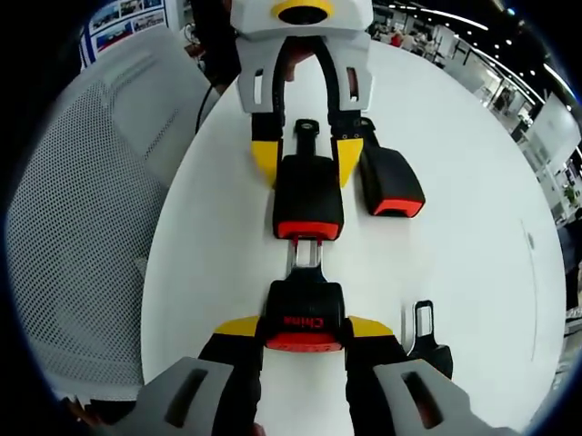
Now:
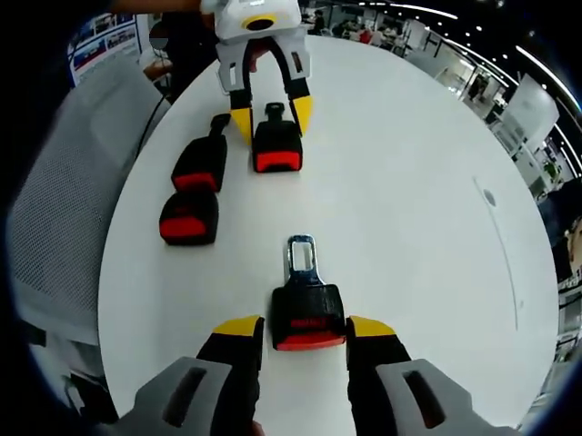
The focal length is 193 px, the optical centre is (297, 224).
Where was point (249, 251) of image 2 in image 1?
[368, 312]
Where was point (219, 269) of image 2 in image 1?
hidden
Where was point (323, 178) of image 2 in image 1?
[427, 226]
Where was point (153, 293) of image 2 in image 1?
hidden
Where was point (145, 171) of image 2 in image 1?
[200, 181]
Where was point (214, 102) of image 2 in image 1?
hidden
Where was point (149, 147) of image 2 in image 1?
[201, 147]
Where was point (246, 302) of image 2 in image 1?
hidden
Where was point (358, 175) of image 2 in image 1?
[451, 223]
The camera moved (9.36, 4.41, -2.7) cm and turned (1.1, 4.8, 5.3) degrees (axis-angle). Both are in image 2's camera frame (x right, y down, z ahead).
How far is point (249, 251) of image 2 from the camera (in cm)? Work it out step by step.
Same point in image 1: (368, 312)
Lens distortion: too large to triangulate
Estimated depth: about 16.6 cm
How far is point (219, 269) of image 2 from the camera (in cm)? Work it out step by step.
Same point in image 1: hidden, so can't triangulate
Estimated depth: about 15.6 cm
